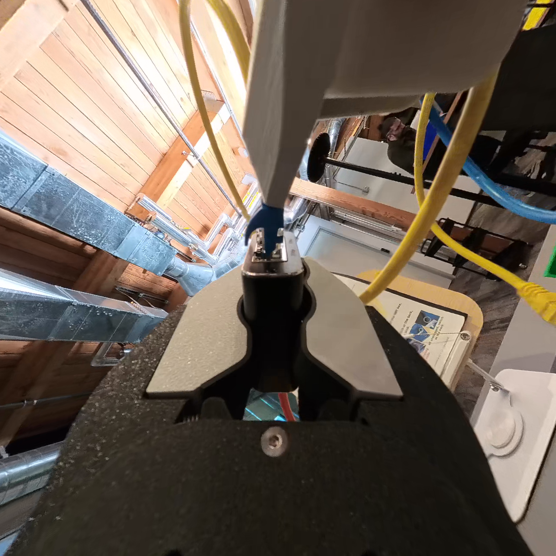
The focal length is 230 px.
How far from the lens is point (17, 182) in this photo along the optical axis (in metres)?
1.248

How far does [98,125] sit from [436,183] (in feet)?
8.838

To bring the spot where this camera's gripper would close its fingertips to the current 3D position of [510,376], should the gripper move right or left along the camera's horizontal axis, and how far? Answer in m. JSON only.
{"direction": "right", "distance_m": 0.444}

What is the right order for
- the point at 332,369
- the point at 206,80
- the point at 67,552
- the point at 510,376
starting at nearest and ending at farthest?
the point at 67,552, the point at 332,369, the point at 510,376, the point at 206,80

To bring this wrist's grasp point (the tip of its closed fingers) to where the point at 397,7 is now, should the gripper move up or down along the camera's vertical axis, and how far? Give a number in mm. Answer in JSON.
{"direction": "up", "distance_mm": 44}

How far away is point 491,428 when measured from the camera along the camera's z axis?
16.32 inches

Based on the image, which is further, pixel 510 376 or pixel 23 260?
pixel 23 260

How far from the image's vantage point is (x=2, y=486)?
1728 millimetres

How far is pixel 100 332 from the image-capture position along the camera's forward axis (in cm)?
193.4

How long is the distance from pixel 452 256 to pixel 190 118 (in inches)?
177.01

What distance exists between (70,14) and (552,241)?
280.5cm

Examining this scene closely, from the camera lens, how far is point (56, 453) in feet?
6.885

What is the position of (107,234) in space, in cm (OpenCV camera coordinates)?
(-127.1, -32.1, 174.0)

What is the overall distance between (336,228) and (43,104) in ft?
13.028

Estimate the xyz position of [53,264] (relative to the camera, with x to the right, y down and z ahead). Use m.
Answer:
(-1.983, -0.119, 2.060)

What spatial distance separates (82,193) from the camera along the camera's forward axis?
150.4 centimetres

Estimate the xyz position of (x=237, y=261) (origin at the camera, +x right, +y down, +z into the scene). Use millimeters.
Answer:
(-526, -215, 3062)

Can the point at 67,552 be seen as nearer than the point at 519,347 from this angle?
Yes

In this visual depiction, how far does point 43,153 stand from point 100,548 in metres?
2.587

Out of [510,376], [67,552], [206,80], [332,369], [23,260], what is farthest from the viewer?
[206,80]

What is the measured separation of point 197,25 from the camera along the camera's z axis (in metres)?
1.873

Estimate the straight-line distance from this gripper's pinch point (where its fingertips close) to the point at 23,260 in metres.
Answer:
2.690

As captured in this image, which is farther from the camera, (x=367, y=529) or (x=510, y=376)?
(x=510, y=376)

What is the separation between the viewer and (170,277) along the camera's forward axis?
10.872 ft

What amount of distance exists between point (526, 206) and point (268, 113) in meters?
0.136

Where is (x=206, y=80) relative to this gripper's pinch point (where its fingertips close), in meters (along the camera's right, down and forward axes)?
(-0.716, -1.985, 2.209)

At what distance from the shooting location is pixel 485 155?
91.26 inches
